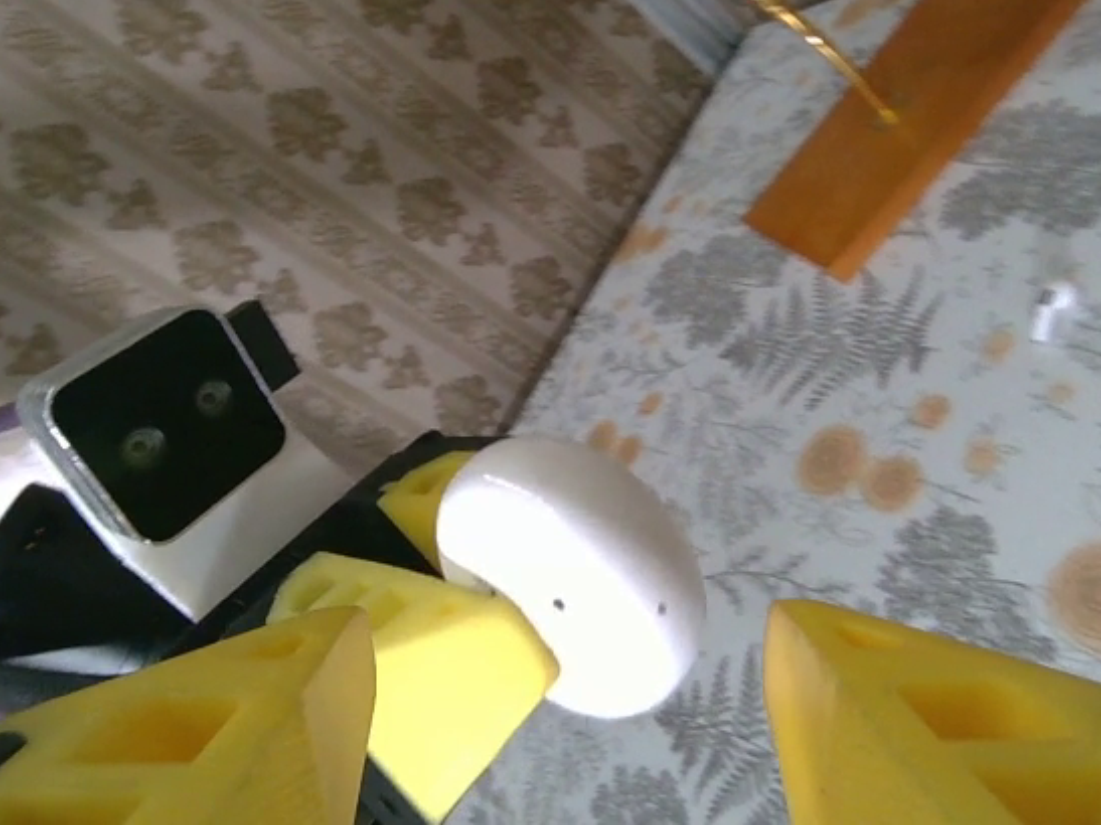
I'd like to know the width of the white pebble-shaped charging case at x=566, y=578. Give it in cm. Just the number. 2.7
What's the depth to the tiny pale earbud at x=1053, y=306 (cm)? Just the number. 34.6
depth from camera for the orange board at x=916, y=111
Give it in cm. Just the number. 48.0
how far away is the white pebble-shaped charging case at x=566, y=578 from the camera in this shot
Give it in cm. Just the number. 11.4
